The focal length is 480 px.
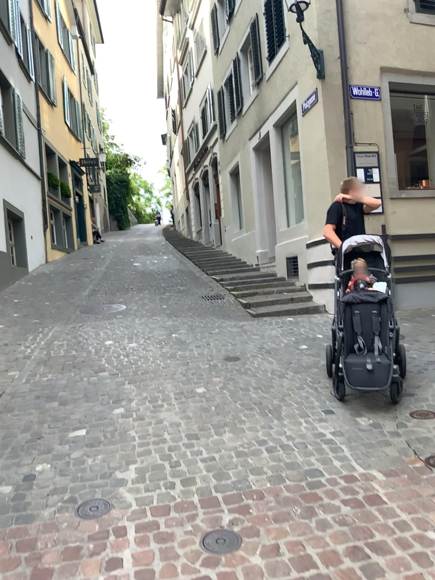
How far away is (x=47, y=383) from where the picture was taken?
4383mm

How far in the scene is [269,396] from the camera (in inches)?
150

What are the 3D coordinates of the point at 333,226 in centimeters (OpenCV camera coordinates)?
(116, -57, 480)

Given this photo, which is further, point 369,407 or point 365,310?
point 365,310

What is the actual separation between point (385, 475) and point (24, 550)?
1.84 metres

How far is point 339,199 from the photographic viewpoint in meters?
4.78

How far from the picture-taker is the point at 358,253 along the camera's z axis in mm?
4258

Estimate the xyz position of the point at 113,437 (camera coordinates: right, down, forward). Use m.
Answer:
(-0.68, 1.02, 3.20)

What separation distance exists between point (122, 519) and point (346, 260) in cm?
285

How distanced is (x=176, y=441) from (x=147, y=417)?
0.47 meters

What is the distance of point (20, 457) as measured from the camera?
298cm

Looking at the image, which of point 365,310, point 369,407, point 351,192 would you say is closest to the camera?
point 369,407

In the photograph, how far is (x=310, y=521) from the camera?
2258 millimetres

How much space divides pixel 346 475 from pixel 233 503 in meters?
0.67

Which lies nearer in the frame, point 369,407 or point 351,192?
point 369,407

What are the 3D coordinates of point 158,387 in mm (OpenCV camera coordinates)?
(-491, 880, 4098)

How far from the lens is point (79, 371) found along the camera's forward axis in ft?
15.3

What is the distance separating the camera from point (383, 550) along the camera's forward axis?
6.74ft

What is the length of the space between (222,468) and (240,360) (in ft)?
6.68

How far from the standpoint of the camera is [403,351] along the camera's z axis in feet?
15.1

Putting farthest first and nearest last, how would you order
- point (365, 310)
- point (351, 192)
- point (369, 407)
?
1. point (351, 192)
2. point (365, 310)
3. point (369, 407)

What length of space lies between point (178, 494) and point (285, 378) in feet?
6.20
